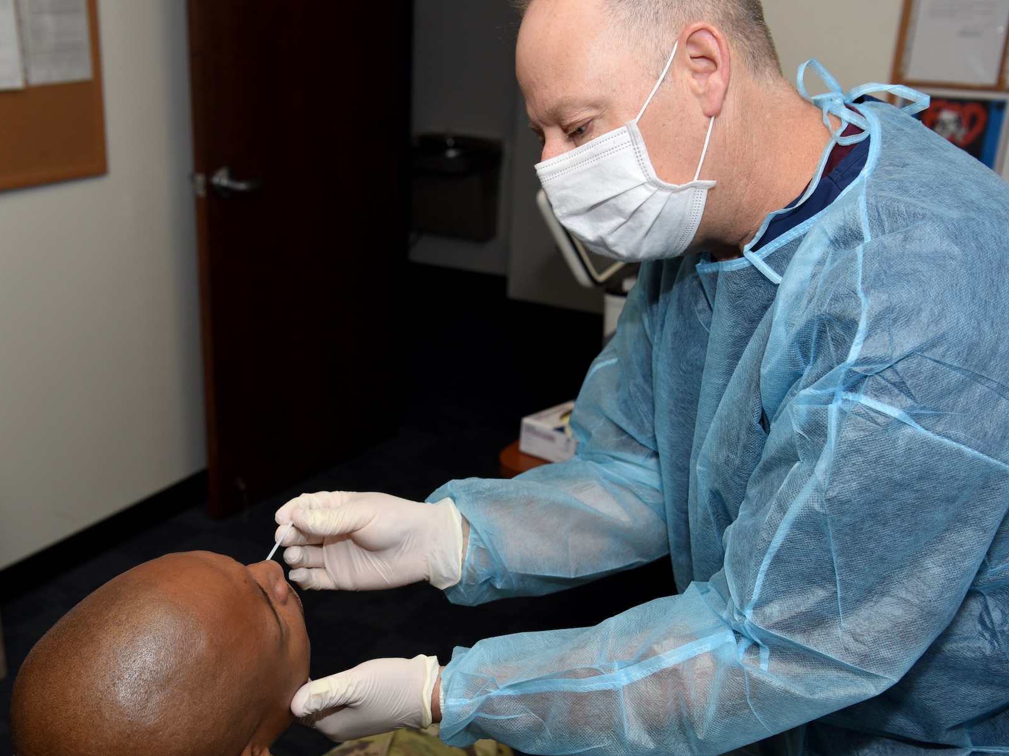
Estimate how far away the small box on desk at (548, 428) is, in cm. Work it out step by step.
Edges: (559, 404), (559, 462)
Physical span ≈ 10.6 cm
Span in the image = 462 - 404 = 58 px
Focal length ≈ 950 px
Depth = focal length · physical span / span in the image = 950 · 10.6 / 58 = 173.6 cm
